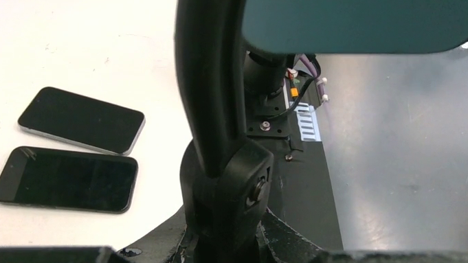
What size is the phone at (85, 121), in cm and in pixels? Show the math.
Physical span ≈ 14.8 cm
Opposite edges: (28, 106), (137, 136)
Span in pixels = sqrt((137 - 28)^2 + (136 - 106)^2) = 113 px
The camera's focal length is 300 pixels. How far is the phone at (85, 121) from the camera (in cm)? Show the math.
Depth = focal length * physical span / span in pixels = 300 * 14.8 / 113 = 39.3 cm
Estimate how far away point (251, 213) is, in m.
0.09
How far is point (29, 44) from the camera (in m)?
0.45
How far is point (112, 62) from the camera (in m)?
0.45
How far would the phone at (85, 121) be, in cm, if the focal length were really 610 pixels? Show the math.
Depth = focal length * physical span / span in pixels = 610 * 14.8 / 113 = 79.9 cm
